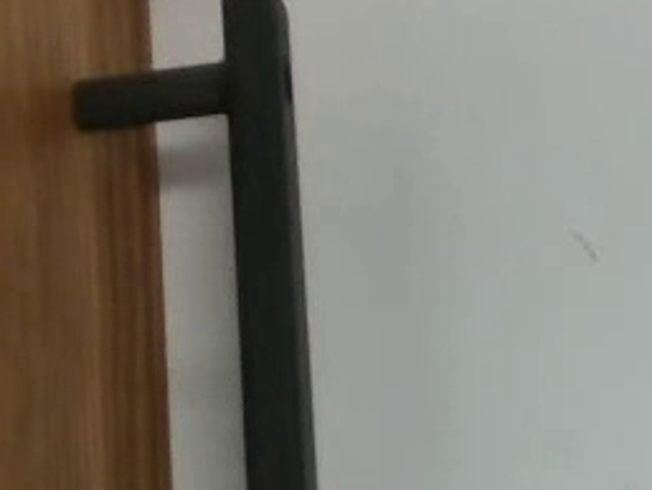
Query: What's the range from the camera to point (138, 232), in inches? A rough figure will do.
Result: 17 in
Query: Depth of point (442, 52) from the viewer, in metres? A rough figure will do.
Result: 0.46 m
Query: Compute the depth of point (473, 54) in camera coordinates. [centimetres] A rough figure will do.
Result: 45 cm
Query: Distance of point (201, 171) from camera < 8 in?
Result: No
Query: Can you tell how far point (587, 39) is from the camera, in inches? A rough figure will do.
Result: 18 in
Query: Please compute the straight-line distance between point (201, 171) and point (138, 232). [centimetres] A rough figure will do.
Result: 4 cm
